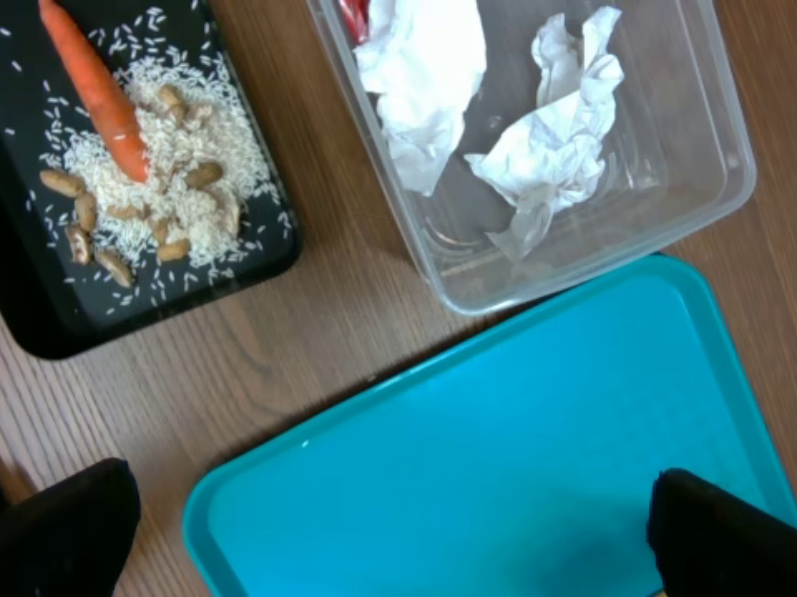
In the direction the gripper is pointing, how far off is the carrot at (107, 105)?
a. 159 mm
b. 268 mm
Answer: b
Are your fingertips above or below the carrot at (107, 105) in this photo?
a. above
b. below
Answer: b
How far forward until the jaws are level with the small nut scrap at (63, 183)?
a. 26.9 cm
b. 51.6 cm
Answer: a
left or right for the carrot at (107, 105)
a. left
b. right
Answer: a
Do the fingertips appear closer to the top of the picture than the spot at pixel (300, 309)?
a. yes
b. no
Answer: b
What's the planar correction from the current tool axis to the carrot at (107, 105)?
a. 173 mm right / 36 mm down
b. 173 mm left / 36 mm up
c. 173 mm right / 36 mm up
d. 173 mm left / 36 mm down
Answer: b
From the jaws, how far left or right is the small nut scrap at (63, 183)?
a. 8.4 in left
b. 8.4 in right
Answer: a
